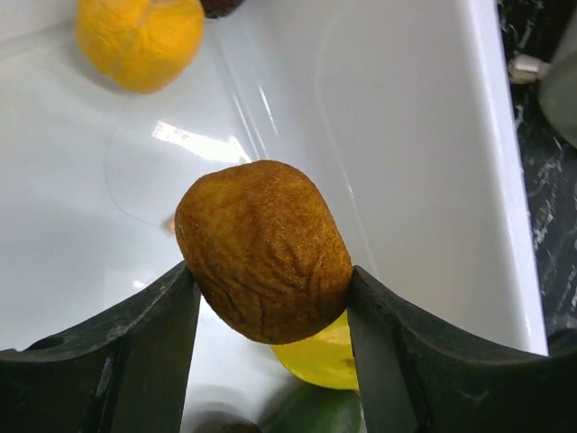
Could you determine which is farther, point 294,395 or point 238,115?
point 294,395

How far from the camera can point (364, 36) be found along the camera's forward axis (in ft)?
0.604

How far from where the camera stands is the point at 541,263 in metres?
0.432

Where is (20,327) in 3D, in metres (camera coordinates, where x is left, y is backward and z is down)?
(0.158, -0.222, 0.066)

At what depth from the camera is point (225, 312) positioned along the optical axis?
0.121 metres

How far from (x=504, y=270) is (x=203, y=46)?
0.208 m

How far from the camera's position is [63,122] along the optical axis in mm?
214

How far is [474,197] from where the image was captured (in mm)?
177

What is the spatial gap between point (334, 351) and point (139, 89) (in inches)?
7.97

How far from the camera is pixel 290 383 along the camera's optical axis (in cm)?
30.6

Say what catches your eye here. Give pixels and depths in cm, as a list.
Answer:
- white tub (407, 135): 19.3 cm

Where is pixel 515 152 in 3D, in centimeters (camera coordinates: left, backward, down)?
(-9.4, -16.4, -2.6)

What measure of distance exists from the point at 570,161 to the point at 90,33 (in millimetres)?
461

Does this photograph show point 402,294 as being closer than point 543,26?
Yes

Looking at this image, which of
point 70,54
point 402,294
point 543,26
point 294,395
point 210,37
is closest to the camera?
point 70,54

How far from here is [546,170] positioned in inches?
15.97

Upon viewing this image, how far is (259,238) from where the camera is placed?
11.2 cm

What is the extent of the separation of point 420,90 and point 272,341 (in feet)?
0.411
